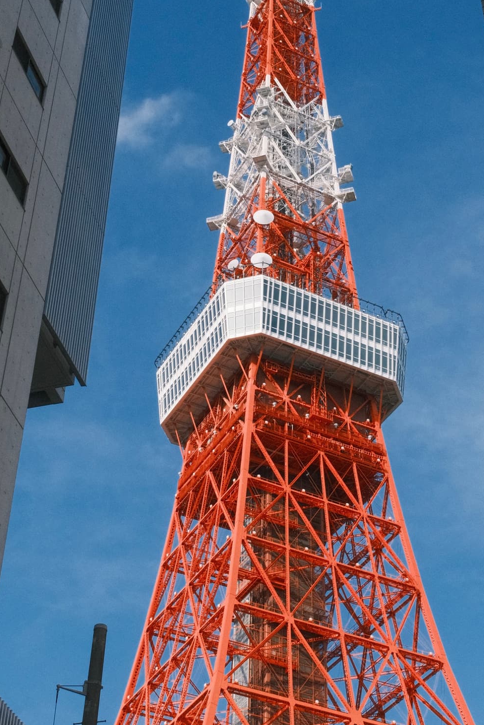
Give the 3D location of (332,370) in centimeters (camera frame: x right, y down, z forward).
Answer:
(363, 31, 5244)

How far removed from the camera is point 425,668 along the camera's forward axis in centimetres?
4581

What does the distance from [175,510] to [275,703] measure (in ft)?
35.7

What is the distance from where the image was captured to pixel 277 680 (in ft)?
147

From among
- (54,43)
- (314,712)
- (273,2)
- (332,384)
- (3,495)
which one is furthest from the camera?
(273,2)

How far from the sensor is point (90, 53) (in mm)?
22698

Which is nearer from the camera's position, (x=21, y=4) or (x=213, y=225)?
(x=21, y=4)

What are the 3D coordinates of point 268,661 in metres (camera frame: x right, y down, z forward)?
(0.91, 9.84, 44.27)

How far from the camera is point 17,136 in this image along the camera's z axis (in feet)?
61.3

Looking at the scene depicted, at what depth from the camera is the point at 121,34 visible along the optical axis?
2483 centimetres

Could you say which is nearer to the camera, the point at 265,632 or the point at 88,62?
the point at 88,62

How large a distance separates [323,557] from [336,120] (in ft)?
77.3

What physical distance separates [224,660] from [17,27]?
2715 cm

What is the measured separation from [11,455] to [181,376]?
37.1 meters

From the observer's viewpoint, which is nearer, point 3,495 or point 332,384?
point 3,495

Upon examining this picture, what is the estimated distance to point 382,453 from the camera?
5201 cm

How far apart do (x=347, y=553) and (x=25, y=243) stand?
3318 centimetres

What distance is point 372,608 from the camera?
47510 millimetres

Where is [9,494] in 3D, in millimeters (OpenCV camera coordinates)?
(-2959, 1663, 17064)

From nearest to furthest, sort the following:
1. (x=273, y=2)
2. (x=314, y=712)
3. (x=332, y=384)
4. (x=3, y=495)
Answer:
(x=3, y=495) < (x=314, y=712) < (x=332, y=384) < (x=273, y=2)

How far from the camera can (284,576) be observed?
47.1 meters

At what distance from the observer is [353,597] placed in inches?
1860

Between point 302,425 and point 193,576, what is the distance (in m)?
6.97
